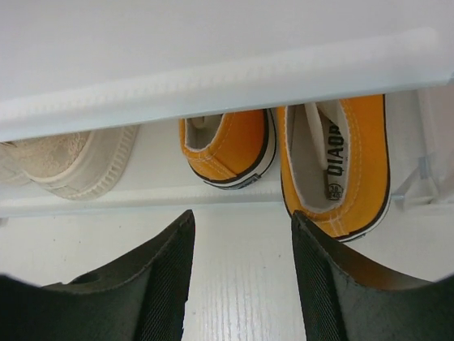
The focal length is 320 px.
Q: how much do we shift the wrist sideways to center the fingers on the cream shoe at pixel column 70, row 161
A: Left 0.128 m
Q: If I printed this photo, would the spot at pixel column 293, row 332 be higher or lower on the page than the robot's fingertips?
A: Lower
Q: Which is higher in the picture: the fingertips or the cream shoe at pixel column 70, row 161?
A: The cream shoe at pixel column 70, row 161
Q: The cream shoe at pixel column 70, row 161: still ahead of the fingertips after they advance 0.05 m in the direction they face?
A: Yes
